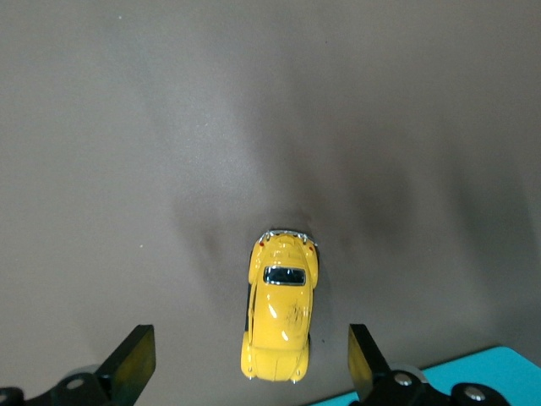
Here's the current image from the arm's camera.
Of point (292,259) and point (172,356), point (292,259) is higher.
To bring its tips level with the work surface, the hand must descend 6.9 cm.
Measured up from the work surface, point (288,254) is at 2.4 cm.
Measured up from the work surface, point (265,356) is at 3.4 cm.
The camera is 22.1 cm above the work surface.
